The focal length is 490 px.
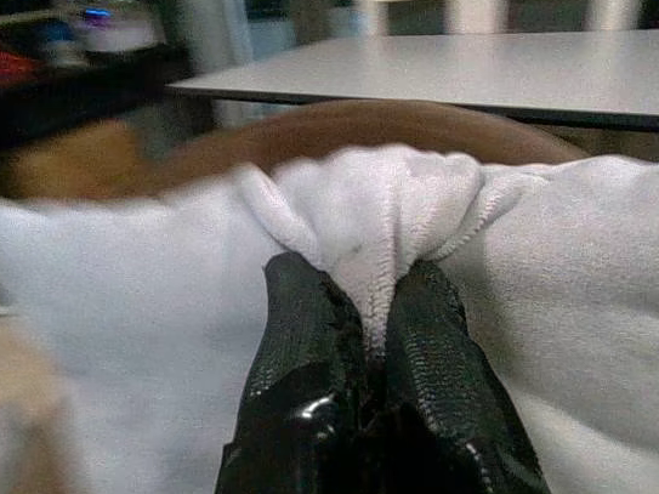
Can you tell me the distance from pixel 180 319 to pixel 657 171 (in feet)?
0.34

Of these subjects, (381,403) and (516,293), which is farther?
(516,293)

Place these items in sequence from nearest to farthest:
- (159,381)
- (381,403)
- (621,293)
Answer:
(381,403) < (621,293) < (159,381)

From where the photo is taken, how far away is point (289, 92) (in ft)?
2.94

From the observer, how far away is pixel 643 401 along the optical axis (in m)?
0.09

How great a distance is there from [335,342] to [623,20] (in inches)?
48.05

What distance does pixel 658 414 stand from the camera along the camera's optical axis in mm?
89

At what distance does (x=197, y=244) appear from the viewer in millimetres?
113

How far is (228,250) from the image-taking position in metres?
0.11

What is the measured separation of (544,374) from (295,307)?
54 millimetres

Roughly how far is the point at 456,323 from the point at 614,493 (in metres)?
0.05

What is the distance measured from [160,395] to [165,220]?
1.58 inches

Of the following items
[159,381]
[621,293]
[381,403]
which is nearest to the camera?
[381,403]

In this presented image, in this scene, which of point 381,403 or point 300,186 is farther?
point 300,186

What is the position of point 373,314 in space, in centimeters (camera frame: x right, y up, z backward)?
(0.7, -1.0, -7.5)

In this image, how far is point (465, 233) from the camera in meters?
0.10

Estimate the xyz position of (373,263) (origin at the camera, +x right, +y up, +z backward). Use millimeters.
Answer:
(7, -3, -80)

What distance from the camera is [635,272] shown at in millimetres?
88

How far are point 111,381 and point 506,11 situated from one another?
4.116 feet

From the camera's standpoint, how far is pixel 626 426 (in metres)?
0.09

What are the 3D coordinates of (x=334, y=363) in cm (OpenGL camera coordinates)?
(0.1, -1.5, -6.4)

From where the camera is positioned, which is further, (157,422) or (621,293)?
(157,422)

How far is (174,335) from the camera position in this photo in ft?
0.36
